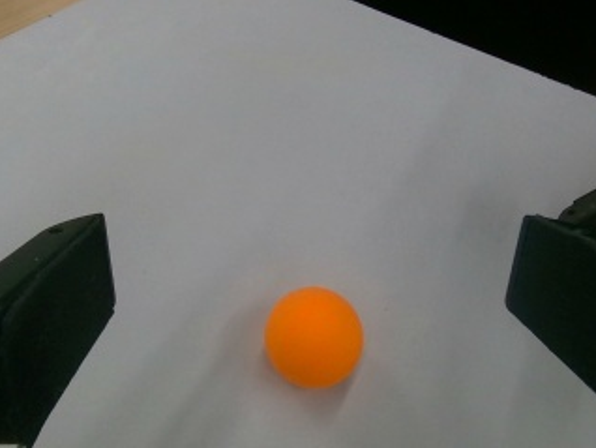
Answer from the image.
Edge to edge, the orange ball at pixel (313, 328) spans 3.8 centimeters.
